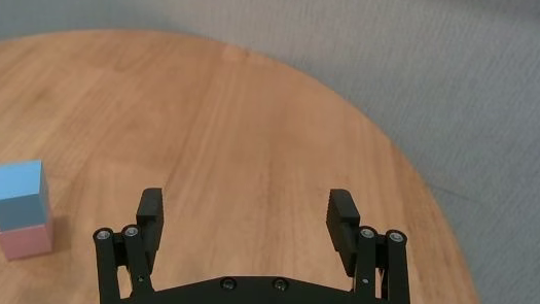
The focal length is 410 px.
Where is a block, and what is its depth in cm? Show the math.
Position in the image: (19, 204)
Endpoints: (11, 164), (23, 227)
Span in the image = √((23 - 11)² + (227 - 164)²) = 64 px
Physical span ≈ 4.1 cm
Depth = focal length × physical span / span in the image = 410 × 4.1 / 64 = 26.3 cm
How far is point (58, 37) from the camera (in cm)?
53.0
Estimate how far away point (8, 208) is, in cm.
24.9
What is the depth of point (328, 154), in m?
0.379
